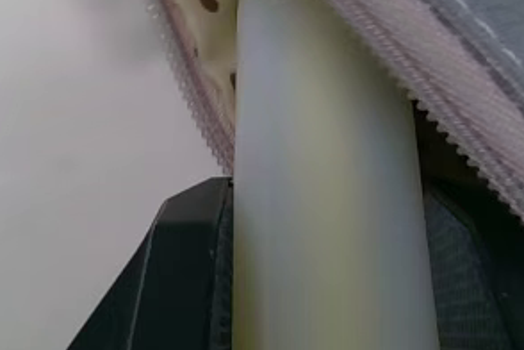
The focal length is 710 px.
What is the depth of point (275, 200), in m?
0.083
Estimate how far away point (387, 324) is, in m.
0.076
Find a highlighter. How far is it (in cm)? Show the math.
Location: (323, 306)
Edges: (237, 257), (429, 260)
Span in the image = √((429 - 237)² + (260 - 257)²) = 192 px
Physical span ≈ 2.2 cm
Depth = focal length · physical span / span in the image = 710 · 2.2 / 192 = 8.1 cm
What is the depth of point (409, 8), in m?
0.069
